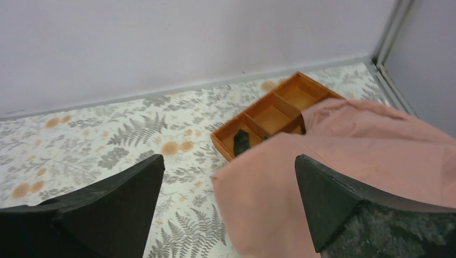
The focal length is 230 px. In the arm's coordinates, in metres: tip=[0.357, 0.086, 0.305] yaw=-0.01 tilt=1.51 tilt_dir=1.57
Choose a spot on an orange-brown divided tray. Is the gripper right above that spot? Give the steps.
Orange-brown divided tray: pixel (271, 116)
Where the gripper would land: (253, 229)
Error right in the image ≈ 0.043 m
Error up in the image ≈ 0.267 m
Image right, in the arm's axes = (cos(yaw), sin(yaw)) = (cos(-0.01), sin(-0.01)) = (1.000, -0.010)
Image up, in the arm's axes = (-sin(yaw), cos(yaw)) = (0.010, 1.000)
Move = error right * image right + error up * image up = 0.043 * (1.000, -0.010) + 0.267 * (0.010, 1.000) = (0.046, 0.267) m
Goal = tip + move = (0.357, 0.086) + (0.046, 0.267) = (0.403, 0.353) m
Length of the move = sqrt(0.046^2 + 0.267^2) = 0.271 m
Lined up (within 0.02 m)? 0.271 >= 0.02, so no
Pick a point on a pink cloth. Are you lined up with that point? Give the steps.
Pink cloth: pixel (371, 142)
Where the gripper would land: (253, 229)
Error right in the image ≈ 0.154 m
Error up in the image ≈ 0.088 m
Image right, in the arm's axes = (cos(yaw), sin(yaw)) = (cos(-0.01), sin(-0.01)) = (1.000, -0.010)
Image up, in the arm's axes = (-sin(yaw), cos(yaw)) = (0.010, 1.000)
Move = error right * image right + error up * image up = 0.154 * (1.000, -0.010) + 0.088 * (0.010, 1.000) = (0.155, 0.086) m
Goal = tip + move = (0.357, 0.086) + (0.155, 0.086) = (0.512, 0.172) m
Length of the move = sqrt(0.155^2 + 0.086^2) = 0.177 m
Lined up (within 0.02 m)? 0.177 >= 0.02, so no
